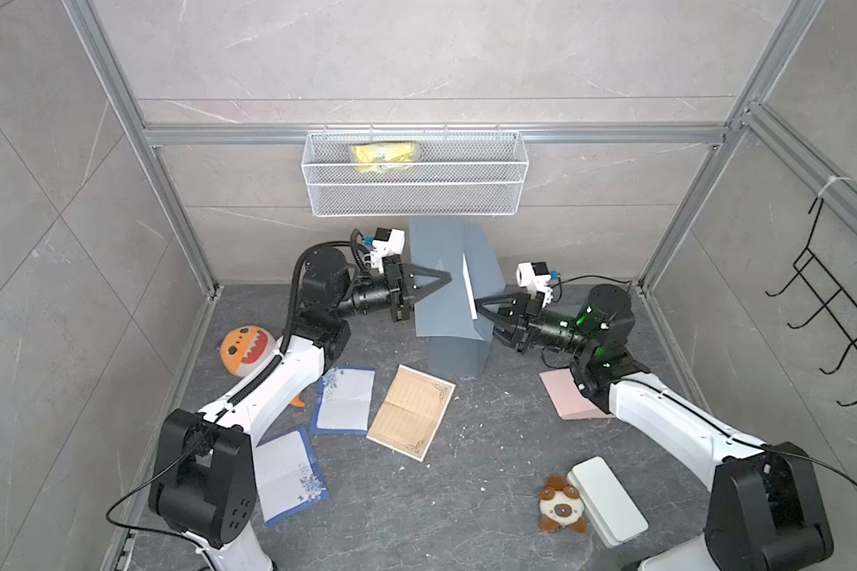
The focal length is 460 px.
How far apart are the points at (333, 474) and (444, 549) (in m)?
0.250
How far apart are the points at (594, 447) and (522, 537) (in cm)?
24.8
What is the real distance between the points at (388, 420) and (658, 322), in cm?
77.1
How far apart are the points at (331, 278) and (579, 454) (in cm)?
64.9
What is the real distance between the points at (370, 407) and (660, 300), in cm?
84.9
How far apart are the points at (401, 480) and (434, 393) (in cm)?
20.0
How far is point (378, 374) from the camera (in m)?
1.046
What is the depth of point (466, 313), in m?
0.705
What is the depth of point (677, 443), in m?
0.530
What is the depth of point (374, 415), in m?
0.978
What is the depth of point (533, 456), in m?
0.931
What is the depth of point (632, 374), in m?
0.624
